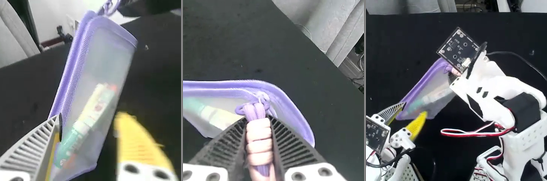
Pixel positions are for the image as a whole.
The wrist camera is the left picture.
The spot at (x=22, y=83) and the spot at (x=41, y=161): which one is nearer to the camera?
The spot at (x=41, y=161)
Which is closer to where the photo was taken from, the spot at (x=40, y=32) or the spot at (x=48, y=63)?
The spot at (x=48, y=63)
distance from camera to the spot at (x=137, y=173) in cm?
7.4 cm
